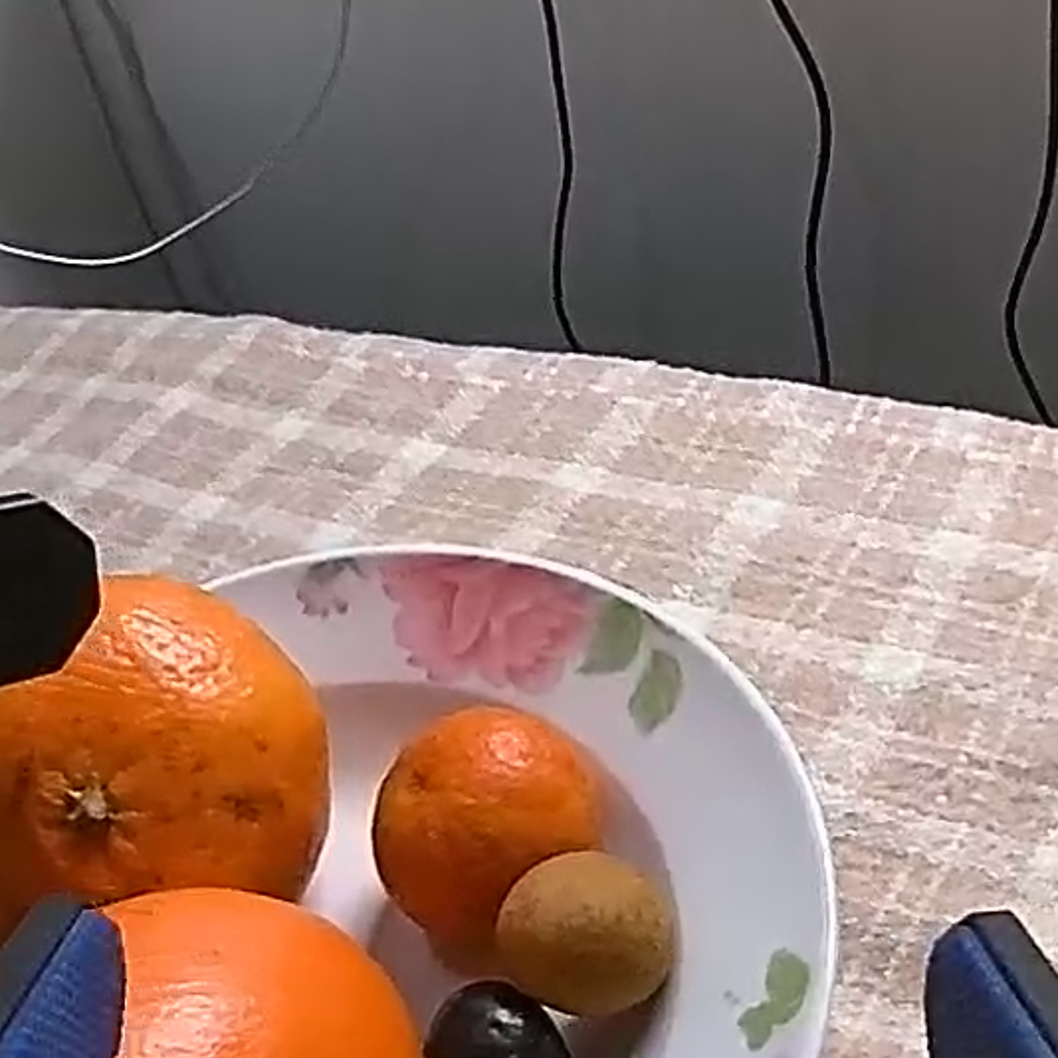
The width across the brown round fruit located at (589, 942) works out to 3 centimetres.
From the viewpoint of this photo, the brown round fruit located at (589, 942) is 17 centimetres away.
